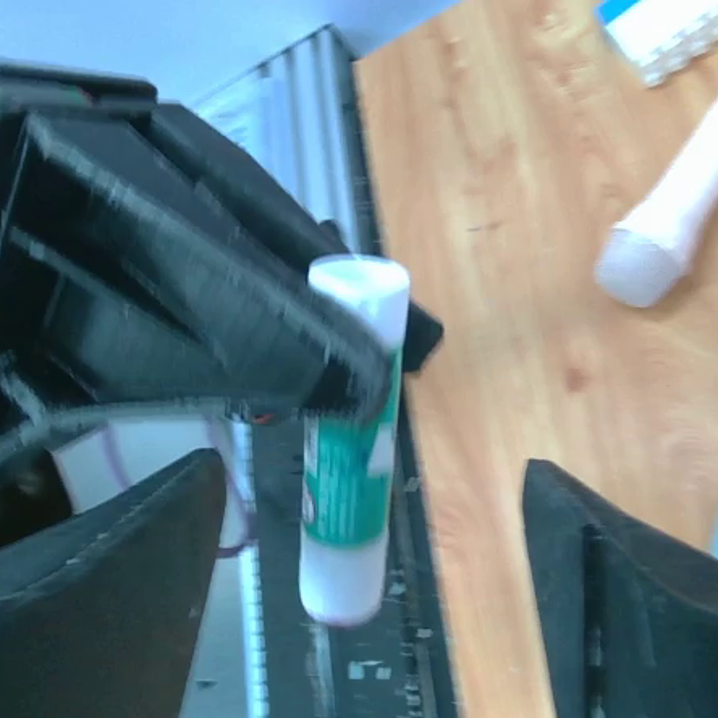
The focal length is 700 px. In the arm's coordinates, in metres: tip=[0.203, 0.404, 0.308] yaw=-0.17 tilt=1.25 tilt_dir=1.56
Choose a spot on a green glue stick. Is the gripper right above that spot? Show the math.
Green glue stick: at (364, 282)
Spot straight below the gripper: (371, 468)
Gap right in the picture ≈ 0.014 m
Gap up in the picture ≈ 0.028 m
Picture right, in the arm's axes = (cos(yaw), sin(yaw)) = (cos(-0.17), sin(-0.17)) = (0.986, -0.169)
Picture up, in the arm's axes = (-sin(yaw), cos(yaw)) = (0.169, 0.986)
Move = gap right × picture right + gap up × picture up = 0.014 × (0.986, -0.169) + 0.028 × (0.169, 0.986) = (0.019, 0.025) m
Target = tip + move = (0.203, 0.404) + (0.019, 0.025) = (0.222, 0.429) m
Distance to move = √(0.019² + 0.025²) = 0.031 m
Lined up (within 0.02 m)? 0.031 ≥ 0.02, so no
